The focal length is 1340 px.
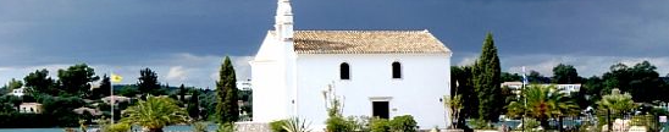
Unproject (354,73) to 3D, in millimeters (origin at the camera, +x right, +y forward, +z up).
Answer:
(793, 52931, -312)

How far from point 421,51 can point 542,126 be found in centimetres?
565

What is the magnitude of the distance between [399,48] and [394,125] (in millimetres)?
4149

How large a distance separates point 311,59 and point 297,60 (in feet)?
1.88

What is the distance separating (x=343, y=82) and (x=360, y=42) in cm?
198

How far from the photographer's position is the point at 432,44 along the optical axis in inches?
2131

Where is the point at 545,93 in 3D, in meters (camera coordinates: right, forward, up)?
(7.59, 48.32, -0.99)

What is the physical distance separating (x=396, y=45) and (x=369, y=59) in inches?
53.5

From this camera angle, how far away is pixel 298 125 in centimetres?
5167

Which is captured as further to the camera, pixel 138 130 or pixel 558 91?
pixel 138 130

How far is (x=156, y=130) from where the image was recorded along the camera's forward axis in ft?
180

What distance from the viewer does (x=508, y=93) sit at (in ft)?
207

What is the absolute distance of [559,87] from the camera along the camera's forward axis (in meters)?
50.9

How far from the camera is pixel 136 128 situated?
62.4m

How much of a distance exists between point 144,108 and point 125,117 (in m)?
3.16

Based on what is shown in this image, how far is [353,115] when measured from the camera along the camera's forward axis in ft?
173

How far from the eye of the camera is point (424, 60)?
53.5 metres

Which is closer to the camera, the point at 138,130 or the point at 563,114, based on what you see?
the point at 563,114

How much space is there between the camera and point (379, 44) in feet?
176

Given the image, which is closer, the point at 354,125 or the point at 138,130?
the point at 354,125

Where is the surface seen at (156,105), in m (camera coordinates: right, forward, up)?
(-7.19, 54.58, -1.61)
